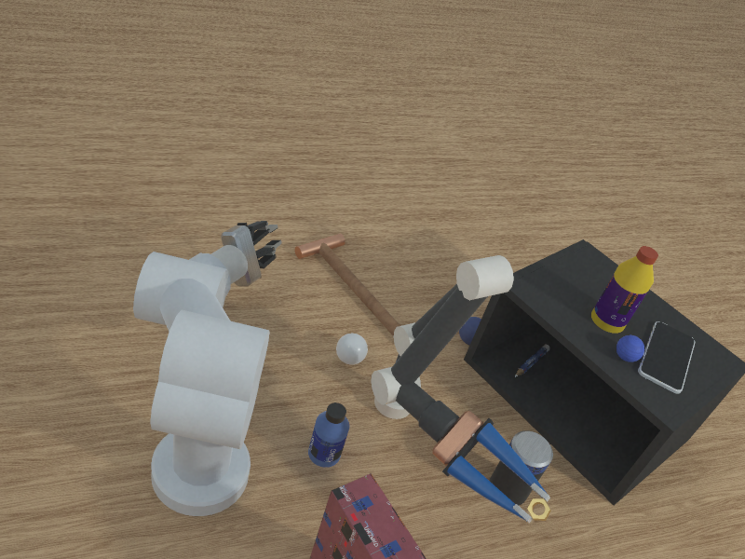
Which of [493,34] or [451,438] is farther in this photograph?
[493,34]

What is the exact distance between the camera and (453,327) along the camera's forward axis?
1010 mm

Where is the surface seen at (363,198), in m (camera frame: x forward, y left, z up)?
(1.716, 0.021, 0.189)

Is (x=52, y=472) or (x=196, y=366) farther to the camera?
(x=52, y=472)

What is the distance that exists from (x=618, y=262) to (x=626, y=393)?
0.680 meters

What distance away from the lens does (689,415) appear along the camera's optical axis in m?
1.116

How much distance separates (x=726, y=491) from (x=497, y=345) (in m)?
0.475

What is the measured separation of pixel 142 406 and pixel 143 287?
0.674 ft

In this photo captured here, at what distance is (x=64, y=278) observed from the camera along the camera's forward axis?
4.394ft

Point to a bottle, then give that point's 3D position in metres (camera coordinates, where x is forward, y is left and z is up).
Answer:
(625,292), at (1.164, -0.403, -0.020)

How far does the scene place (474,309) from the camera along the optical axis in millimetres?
995

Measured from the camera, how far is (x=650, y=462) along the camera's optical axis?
1.156 meters

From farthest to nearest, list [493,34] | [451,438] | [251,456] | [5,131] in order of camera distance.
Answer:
[493,34] > [5,131] > [251,456] > [451,438]

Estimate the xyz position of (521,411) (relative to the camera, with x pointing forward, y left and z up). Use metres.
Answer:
(1.321, -0.270, -0.238)

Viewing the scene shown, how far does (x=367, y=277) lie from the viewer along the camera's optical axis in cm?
151.5

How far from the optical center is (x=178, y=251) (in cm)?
145.5

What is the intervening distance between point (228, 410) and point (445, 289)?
0.708 m

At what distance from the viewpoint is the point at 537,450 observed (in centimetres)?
111.8
